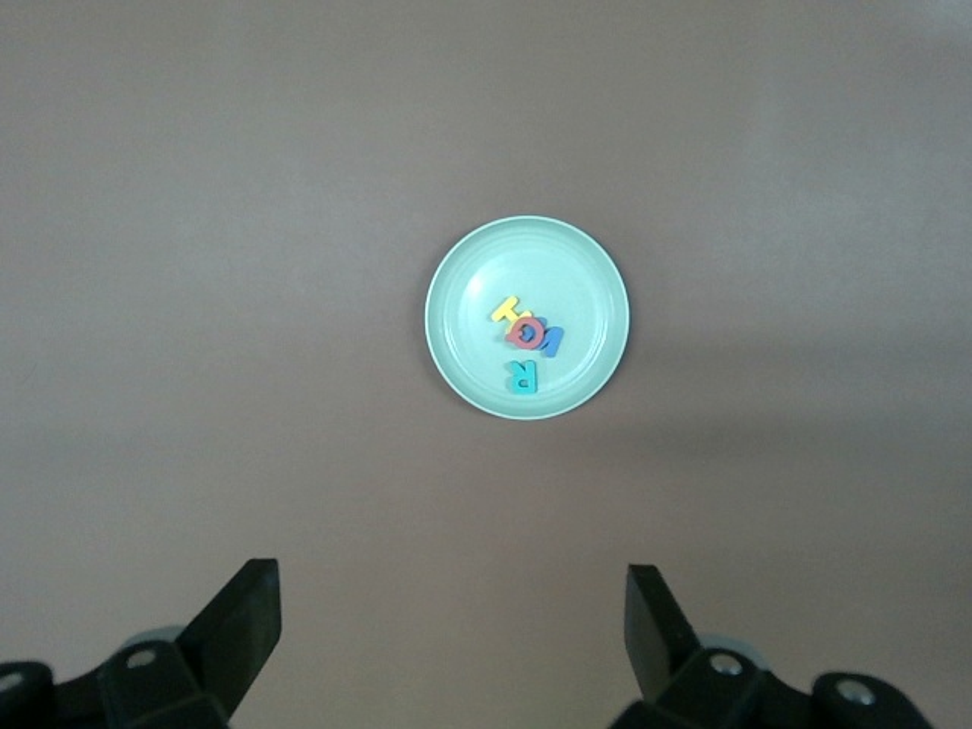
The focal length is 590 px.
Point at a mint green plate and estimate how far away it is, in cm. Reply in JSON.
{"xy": [541, 261], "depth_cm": 58.7}
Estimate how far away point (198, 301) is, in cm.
60.6
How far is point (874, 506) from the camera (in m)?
0.624
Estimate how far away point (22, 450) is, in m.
0.631
